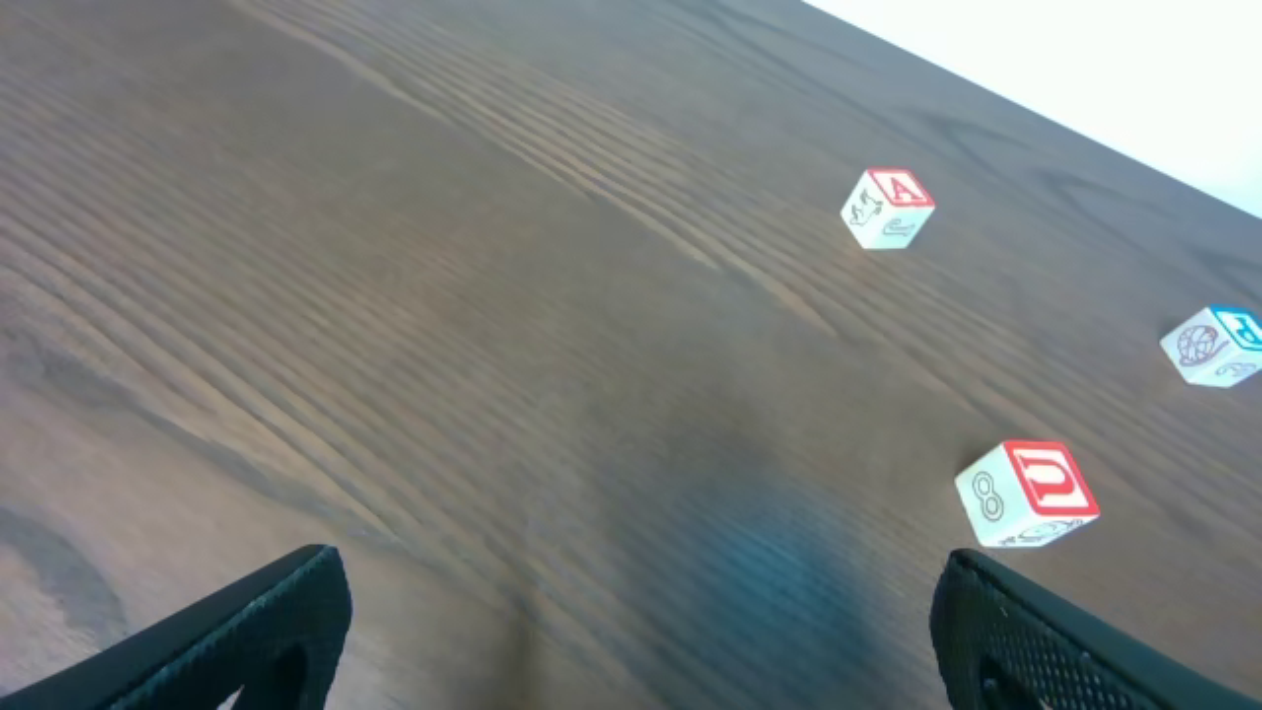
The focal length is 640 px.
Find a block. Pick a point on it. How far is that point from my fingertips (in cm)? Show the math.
Where the fingertips would meet: pixel (629, 582), depth ≈ 9.5 cm
Block: pixel (1022, 490), depth ≈ 23.0 cm
Forward = object depth - fingertip depth = 23.0 - 9.5 = 13.5 cm
Right of the fingertips ≈ 14.1 cm
Down from the fingertips ≈ 1.5 cm
Distance = sqrt(forward^2 + right^2 + down^2) = sqrt(13.5^2 + 14.1^2 + 1.5^2) = 19.6 cm
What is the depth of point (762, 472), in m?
0.242
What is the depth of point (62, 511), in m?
0.180
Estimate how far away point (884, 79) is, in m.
0.473
